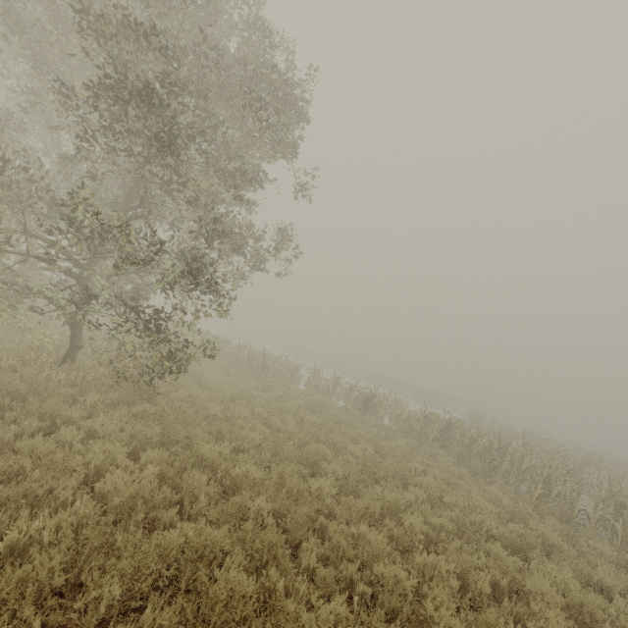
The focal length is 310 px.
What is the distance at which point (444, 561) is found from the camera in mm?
4930

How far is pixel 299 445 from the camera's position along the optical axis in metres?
9.26

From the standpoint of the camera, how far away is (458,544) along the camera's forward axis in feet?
20.5

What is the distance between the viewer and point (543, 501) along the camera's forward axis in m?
9.62

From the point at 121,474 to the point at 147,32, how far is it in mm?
7109

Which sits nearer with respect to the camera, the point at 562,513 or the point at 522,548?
the point at 522,548

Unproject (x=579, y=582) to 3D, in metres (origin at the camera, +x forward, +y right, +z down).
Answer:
(6.03, 5.09, 5.15)

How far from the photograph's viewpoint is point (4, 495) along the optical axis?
3355 millimetres

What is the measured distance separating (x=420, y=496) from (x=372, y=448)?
2688mm

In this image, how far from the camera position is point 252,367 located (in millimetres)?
19109

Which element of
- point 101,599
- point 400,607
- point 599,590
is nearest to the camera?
point 101,599

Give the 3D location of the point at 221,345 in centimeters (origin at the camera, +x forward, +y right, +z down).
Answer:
(2083, -615, 212)

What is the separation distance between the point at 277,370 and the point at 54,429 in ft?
44.9

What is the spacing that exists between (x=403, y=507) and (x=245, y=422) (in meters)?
5.04

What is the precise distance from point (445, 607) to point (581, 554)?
6.37 m

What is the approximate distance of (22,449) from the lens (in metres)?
4.73

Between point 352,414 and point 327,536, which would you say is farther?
point 352,414

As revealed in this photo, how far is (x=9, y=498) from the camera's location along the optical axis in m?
4.10

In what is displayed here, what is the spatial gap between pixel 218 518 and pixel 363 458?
17.0 feet

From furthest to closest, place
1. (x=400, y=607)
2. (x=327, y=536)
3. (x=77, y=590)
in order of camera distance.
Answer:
1. (x=327, y=536)
2. (x=400, y=607)
3. (x=77, y=590)

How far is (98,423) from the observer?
21.0 ft

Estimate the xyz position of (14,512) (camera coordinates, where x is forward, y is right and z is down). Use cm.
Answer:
(378, -360, 239)

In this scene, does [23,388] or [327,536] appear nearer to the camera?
[327,536]
